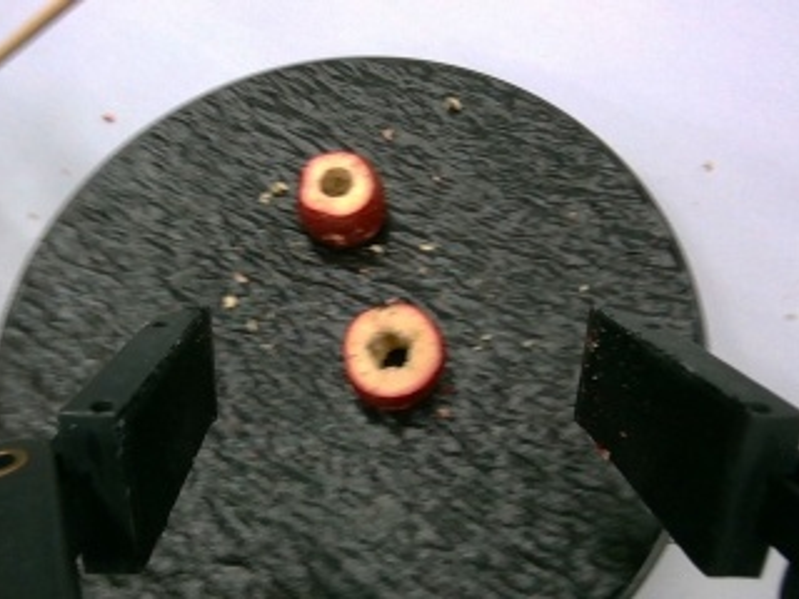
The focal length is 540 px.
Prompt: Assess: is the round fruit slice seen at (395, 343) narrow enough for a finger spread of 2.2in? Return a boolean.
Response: True

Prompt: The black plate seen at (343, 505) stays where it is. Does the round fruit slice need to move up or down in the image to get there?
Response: Down.

